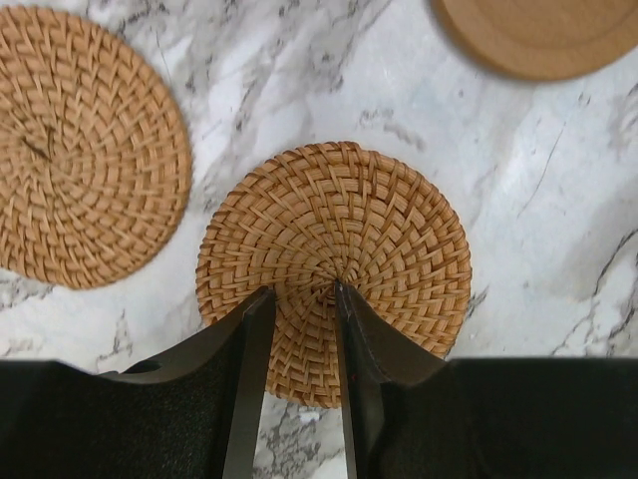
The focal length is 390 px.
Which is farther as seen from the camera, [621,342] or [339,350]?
[621,342]

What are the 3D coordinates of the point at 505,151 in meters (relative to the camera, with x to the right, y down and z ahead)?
(0.069, -0.035, 0.147)

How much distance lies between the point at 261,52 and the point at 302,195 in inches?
2.06

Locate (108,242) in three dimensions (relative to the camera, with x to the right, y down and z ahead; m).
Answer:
(-0.081, -0.001, 0.147)

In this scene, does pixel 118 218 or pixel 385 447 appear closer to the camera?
pixel 385 447

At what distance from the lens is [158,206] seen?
0.477 feet

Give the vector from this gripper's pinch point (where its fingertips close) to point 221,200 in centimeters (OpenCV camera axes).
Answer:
(-3.1, -3.6, 0.0)

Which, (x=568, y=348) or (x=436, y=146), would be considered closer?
(x=436, y=146)

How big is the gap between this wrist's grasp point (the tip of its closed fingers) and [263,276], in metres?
0.017

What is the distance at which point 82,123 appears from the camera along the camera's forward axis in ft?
0.451

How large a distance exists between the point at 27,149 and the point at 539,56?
183mm

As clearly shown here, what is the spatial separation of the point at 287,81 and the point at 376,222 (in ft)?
0.197

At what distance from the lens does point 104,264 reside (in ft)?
0.486

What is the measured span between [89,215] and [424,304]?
0.132 m

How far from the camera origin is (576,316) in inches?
6.41

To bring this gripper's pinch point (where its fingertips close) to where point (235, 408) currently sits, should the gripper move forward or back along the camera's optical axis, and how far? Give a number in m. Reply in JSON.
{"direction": "back", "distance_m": 0.066}

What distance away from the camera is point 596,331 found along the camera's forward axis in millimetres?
164

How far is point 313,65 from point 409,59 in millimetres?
34

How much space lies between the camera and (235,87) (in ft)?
0.460

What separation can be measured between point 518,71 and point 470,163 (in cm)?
3.4

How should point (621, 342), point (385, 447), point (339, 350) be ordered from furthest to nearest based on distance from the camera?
point (621, 342), point (339, 350), point (385, 447)

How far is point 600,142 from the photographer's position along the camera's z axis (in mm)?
146

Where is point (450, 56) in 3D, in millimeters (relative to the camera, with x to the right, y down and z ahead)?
(46, -67, 139)

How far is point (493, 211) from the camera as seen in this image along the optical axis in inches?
5.97

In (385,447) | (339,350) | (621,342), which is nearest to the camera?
(385,447)

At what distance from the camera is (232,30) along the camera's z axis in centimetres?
13.6

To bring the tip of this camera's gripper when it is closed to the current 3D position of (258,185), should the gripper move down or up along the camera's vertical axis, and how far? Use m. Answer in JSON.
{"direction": "up", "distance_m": 0.040}
